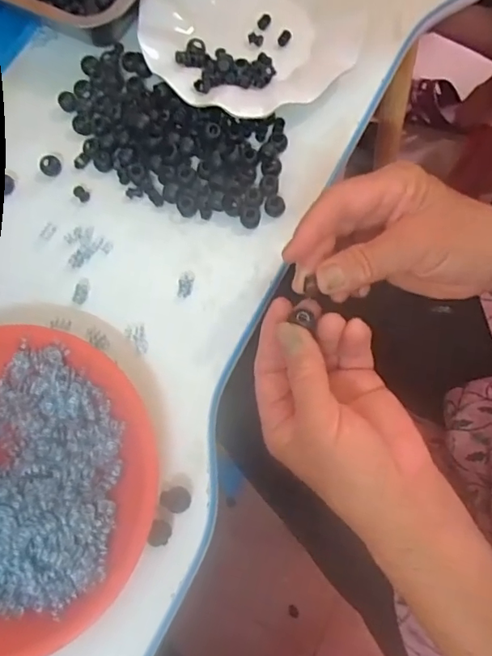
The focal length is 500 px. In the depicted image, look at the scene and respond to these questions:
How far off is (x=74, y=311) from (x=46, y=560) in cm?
16.4

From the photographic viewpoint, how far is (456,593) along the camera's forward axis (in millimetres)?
262

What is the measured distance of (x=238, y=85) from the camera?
401 millimetres

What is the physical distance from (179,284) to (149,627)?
0.219 metres

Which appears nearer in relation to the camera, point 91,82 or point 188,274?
point 188,274

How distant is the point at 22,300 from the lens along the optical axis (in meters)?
0.365

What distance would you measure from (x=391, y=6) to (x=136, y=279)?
31.5cm

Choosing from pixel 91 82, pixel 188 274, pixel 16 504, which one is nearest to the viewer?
pixel 16 504

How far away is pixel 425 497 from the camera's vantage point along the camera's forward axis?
0.900ft

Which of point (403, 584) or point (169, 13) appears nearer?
point (403, 584)

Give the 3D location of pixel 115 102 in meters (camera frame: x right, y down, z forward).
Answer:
(-0.104, -0.180, 0.403)

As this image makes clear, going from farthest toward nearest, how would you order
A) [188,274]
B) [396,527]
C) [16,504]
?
[188,274] > [16,504] > [396,527]

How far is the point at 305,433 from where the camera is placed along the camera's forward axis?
0.267 metres

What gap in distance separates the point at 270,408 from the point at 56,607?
16.6 cm

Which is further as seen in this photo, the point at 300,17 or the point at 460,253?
the point at 300,17

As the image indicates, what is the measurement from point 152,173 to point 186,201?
0.037 m

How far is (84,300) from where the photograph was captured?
14.39 inches

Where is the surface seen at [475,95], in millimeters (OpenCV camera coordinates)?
(465, -470, 1022)

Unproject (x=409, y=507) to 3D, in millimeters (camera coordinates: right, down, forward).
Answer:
(87, 95, 269)

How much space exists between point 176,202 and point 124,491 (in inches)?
8.16

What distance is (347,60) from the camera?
39.7cm

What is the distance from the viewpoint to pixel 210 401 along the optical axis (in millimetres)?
340

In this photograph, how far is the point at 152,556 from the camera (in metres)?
0.309
